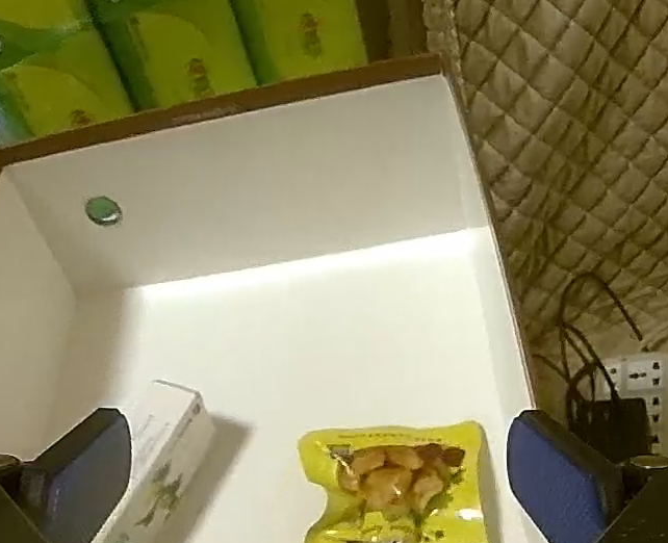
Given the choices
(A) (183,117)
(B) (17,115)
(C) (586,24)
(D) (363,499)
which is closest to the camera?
(D) (363,499)

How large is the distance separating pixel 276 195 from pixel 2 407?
181 mm

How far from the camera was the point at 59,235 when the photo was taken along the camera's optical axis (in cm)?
43.3

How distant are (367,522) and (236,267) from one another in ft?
0.627

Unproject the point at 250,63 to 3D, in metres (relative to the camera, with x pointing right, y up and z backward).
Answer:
(-0.055, 0.137, -0.503)

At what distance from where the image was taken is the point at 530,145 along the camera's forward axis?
60.9 cm

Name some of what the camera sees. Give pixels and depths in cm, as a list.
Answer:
- flat yellow foil snack pouch (391,529): 30.6 cm

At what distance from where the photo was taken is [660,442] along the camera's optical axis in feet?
2.044

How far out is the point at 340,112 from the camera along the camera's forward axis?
0.381 m

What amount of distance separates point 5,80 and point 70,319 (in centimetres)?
15.3

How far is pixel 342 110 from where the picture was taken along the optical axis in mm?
380

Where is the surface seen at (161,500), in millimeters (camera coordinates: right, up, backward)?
(-77, -103, -334)

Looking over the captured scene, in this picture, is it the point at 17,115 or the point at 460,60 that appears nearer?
the point at 17,115

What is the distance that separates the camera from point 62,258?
0.446 metres

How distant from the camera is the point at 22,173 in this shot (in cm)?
39.8

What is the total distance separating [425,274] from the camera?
425 mm

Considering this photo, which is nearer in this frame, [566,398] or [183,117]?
[183,117]
